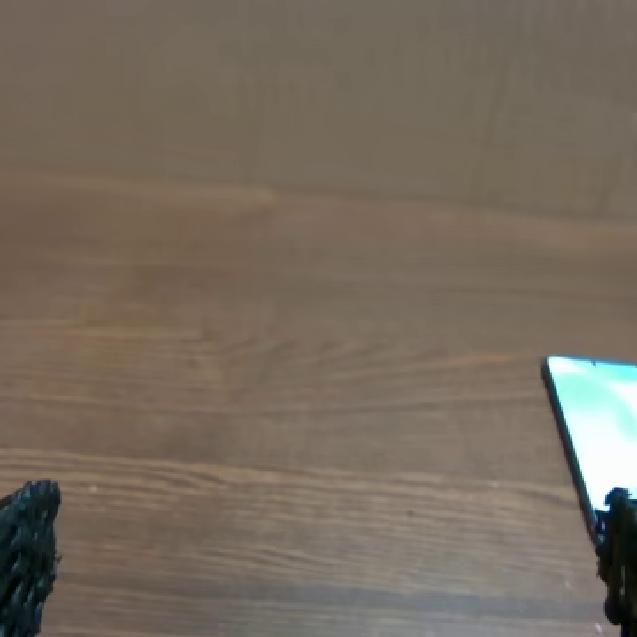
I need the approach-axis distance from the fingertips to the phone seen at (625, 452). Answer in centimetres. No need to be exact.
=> 22 cm
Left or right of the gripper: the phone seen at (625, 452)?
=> Right
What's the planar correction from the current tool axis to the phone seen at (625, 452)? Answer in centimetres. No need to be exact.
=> Right: 19 cm and down: 16 cm
